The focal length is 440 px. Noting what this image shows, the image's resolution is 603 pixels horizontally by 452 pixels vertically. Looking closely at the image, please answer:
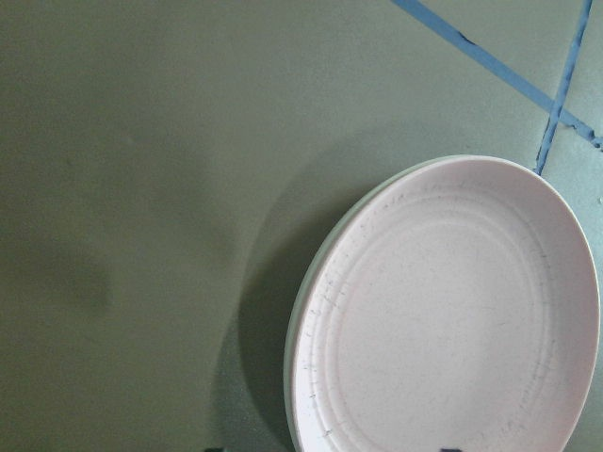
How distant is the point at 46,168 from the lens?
0.183 meters

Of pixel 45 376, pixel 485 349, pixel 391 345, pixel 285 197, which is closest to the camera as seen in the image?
pixel 45 376

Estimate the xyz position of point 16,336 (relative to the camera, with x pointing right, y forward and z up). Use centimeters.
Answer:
(-11.9, 18.3, -4.5)

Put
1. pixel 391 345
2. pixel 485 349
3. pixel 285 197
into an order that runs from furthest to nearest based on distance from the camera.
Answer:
pixel 485 349 > pixel 391 345 > pixel 285 197

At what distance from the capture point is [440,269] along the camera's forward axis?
266mm

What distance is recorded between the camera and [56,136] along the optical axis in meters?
0.183

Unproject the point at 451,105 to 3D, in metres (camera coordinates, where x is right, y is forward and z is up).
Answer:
(0.093, 0.272, 0.076)

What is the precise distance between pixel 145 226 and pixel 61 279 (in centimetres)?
4.1

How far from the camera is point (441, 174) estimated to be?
24.2 centimetres

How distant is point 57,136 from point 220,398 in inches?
5.69

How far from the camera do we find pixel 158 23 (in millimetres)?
197

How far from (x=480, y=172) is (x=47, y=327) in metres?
0.233

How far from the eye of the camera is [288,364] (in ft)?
0.724

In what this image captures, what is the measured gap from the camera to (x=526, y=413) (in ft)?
0.987

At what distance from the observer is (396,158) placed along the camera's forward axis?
257mm

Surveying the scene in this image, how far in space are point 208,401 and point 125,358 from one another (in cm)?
4.7

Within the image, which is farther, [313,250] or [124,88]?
[313,250]

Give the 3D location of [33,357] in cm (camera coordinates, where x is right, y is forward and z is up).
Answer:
(-11.4, 18.6, -5.5)

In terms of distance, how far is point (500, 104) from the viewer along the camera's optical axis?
0.952 feet

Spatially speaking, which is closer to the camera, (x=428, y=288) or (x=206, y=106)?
(x=206, y=106)

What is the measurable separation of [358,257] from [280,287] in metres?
0.045

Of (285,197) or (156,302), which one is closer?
(156,302)

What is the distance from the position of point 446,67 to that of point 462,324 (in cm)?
16.0
